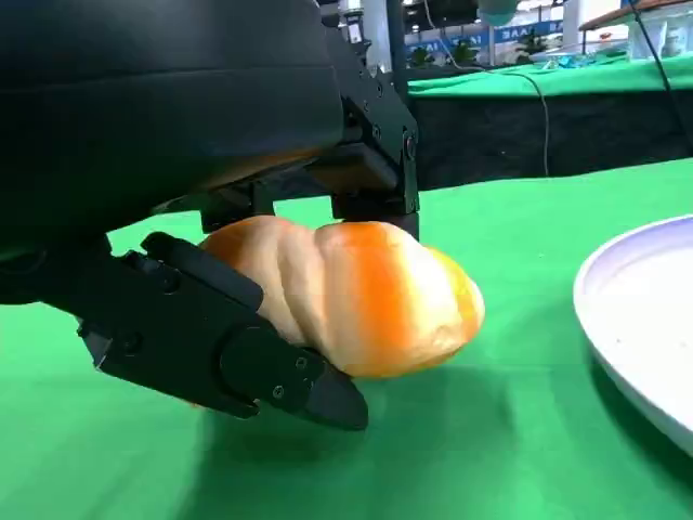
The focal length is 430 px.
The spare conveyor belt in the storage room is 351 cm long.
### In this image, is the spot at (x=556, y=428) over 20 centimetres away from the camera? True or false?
False.

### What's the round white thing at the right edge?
a plate or shallow bowl

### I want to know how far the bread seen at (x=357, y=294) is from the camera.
Roughly 11.5 centimetres.

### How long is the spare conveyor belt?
The spare conveyor belt is 351 cm long.

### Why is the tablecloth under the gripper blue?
It isn't blue, the tablecloth is green.

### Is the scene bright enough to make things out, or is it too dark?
It's bright enough, with the table and objects clearly lit.

